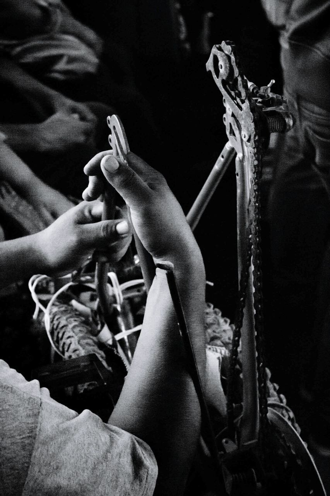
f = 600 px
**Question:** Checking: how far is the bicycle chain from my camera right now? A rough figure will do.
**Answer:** 27 inches.

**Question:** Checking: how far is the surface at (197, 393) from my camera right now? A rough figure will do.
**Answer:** 27 inches.

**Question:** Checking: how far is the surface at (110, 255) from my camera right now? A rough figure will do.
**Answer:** 33 inches.

